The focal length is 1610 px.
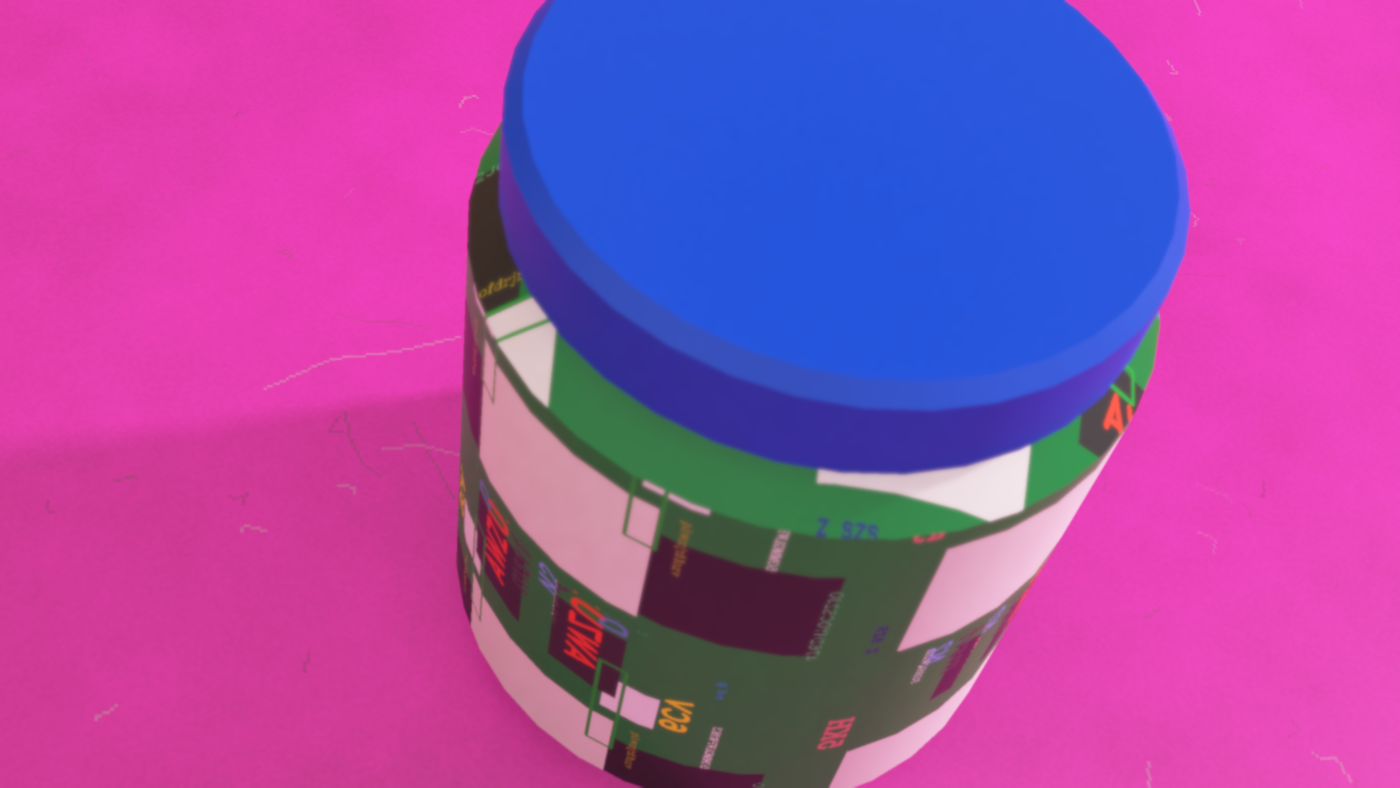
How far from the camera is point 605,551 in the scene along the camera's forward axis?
7.06 inches

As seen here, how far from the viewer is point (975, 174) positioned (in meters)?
0.17

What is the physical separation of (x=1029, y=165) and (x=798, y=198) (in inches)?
1.06

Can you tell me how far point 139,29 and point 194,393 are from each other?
0.286 ft

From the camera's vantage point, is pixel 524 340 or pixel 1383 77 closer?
pixel 524 340

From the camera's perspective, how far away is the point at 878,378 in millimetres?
152

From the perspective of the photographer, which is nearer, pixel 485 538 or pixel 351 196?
pixel 485 538

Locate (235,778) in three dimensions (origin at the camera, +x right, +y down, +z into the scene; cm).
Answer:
(-6.3, 5.2, 21.8)

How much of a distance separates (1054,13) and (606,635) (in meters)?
0.09

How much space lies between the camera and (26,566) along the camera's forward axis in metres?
0.23

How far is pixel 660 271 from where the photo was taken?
0.512 ft

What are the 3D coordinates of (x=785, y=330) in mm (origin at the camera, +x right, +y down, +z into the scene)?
(8, -6, 154)

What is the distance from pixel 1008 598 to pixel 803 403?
56 mm

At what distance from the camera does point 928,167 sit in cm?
17.0

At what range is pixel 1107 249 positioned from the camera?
0.17 metres

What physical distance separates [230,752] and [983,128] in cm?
13.1

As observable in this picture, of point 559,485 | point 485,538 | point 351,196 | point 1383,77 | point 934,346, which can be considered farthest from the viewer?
point 1383,77

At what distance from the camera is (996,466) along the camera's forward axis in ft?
0.55

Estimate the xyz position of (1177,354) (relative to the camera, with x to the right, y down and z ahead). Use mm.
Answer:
(86, -7, 289)

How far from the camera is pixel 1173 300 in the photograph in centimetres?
29.7

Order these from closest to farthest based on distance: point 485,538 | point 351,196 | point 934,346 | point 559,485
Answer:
1. point 934,346
2. point 559,485
3. point 485,538
4. point 351,196

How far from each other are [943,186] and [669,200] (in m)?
0.03
